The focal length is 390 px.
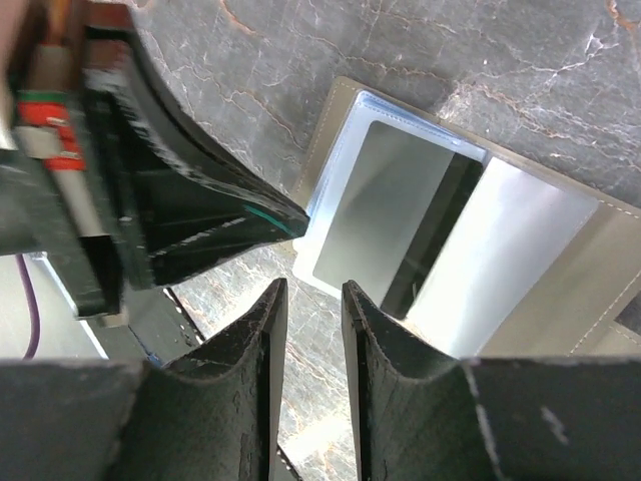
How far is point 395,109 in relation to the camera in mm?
192

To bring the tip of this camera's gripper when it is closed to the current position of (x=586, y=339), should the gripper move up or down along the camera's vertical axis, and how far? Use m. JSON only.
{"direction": "down", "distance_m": 0.023}

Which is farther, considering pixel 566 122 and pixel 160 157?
pixel 566 122

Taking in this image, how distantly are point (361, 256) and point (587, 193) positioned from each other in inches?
4.09

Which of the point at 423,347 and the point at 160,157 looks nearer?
the point at 423,347

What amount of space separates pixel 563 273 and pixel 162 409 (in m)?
0.170

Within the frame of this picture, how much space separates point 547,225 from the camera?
163 mm

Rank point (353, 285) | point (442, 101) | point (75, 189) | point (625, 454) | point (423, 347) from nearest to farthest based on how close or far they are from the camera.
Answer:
point (625, 454) < point (423, 347) < point (75, 189) < point (353, 285) < point (442, 101)

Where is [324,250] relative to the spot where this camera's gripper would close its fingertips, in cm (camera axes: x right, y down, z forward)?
(0.5, -1.3, 7.2)

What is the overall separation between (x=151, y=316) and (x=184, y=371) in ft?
0.910

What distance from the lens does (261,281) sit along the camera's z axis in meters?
0.256

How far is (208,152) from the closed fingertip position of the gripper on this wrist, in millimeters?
69

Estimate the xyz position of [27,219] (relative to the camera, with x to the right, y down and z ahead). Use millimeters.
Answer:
(-82, -6, 109)

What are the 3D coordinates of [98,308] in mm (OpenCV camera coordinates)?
(-82, 24, 144)

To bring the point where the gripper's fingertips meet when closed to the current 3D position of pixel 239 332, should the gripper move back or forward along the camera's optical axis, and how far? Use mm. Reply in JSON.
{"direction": "back", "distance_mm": 55}

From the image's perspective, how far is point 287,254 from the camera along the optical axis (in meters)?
0.241

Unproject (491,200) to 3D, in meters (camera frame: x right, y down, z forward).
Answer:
(0.075, -0.018, 0.169)

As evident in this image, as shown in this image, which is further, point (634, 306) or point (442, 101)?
point (442, 101)

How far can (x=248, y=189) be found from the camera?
0.164m

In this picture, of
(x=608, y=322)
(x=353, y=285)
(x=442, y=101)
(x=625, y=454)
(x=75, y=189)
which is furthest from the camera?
(x=442, y=101)

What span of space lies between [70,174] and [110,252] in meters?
0.048

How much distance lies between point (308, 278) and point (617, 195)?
154 millimetres

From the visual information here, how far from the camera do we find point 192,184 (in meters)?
0.152

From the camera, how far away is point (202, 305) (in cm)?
29.0

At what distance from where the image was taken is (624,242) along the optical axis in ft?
0.505

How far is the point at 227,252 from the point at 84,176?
0.087m

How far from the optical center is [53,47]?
10.2 cm
